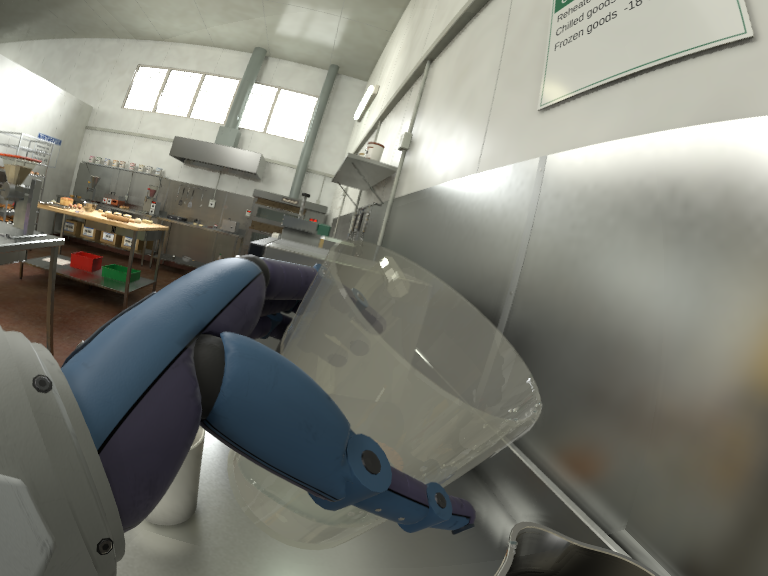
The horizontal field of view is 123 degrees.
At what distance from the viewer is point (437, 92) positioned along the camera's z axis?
1435 mm

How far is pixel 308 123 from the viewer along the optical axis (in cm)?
618.5

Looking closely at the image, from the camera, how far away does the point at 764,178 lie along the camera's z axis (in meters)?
0.20

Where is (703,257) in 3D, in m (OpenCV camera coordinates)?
(0.354, -0.034, 0.283)

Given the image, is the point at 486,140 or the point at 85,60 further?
the point at 85,60

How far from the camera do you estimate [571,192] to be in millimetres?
530

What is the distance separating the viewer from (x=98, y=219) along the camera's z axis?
9.064 ft

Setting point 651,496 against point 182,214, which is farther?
point 182,214

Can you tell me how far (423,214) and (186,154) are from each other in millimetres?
5390

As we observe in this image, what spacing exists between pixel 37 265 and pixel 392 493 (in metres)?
4.66

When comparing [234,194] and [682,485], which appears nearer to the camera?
[682,485]

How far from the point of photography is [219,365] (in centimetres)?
7.9

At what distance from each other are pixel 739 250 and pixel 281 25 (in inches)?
246.68

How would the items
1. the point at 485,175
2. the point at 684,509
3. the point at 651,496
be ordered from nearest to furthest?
1. the point at 684,509
2. the point at 651,496
3. the point at 485,175

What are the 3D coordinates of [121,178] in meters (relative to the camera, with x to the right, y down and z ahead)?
(-5.083, -2.120, 5.388)

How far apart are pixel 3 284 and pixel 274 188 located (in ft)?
15.65

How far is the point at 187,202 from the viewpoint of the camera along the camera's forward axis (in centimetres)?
581.4

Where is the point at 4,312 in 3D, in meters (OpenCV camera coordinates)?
(-3.310, 0.214, 1.838)

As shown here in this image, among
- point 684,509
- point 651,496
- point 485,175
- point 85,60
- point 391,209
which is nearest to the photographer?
point 684,509

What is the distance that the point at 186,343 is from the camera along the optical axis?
0.245ft

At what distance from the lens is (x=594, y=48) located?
1.577 ft

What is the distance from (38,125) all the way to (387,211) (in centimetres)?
652.2

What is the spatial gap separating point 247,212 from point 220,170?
0.97 metres
